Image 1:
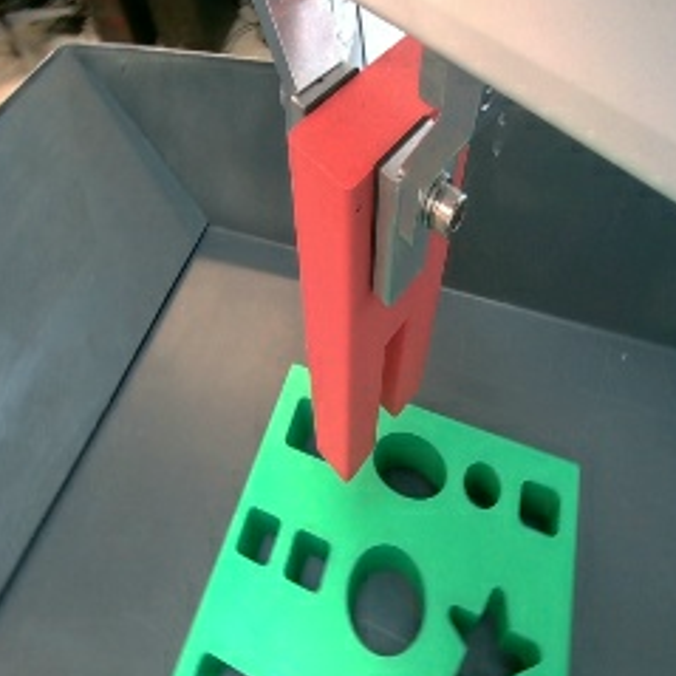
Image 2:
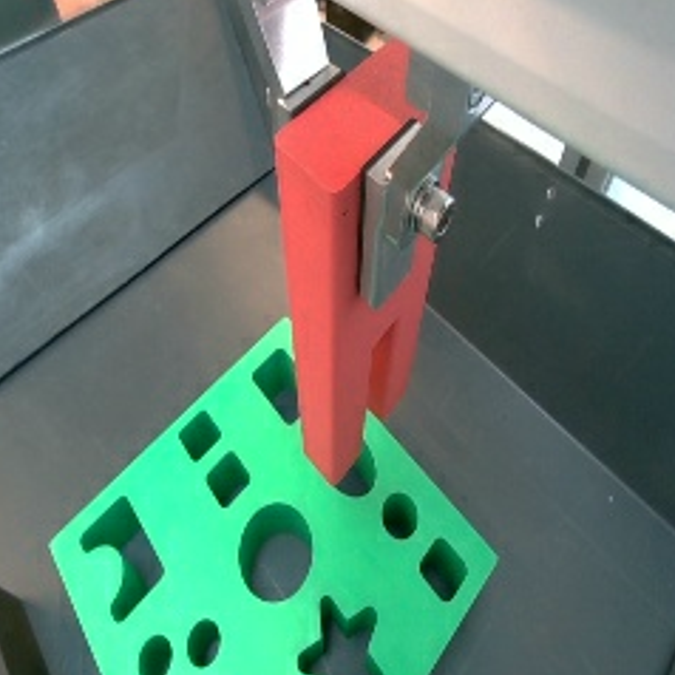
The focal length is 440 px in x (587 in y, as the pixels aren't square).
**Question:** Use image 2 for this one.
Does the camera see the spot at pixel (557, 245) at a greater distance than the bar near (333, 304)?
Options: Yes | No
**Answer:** Yes

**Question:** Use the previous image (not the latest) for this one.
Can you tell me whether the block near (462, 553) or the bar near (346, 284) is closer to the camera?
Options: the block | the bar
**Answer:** the bar

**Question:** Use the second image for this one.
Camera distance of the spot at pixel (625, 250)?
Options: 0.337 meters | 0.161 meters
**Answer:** 0.337 meters

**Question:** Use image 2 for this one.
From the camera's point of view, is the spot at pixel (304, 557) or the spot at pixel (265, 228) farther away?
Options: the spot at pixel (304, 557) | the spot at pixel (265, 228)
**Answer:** the spot at pixel (265, 228)

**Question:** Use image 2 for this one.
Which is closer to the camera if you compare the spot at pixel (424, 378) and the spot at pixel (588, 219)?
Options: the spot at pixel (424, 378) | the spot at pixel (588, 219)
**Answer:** the spot at pixel (588, 219)

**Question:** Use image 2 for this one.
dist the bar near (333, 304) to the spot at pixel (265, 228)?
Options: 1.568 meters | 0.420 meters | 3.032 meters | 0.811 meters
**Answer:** 0.420 meters

